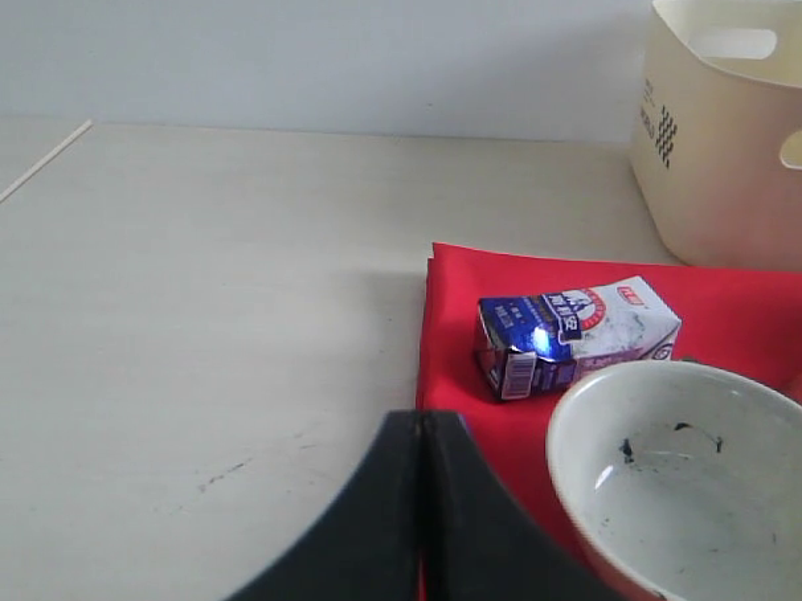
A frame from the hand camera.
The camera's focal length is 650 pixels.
**Sideways, where's the tall cream plastic bin near (740, 142) compared to the fingertips? Tell me briefly.**
It comes to 19.8 cm right.

**Vertical misalignment, gripper frame, to the tall cream plastic bin near (740, 142): how much and which way? Tell me briefly.**
That's 1.1 cm up, gripper frame.

**Is it a move to the right to line the TCP up with the white patterned ceramic bowl near (702, 499)? Reply YES or NO.**
YES

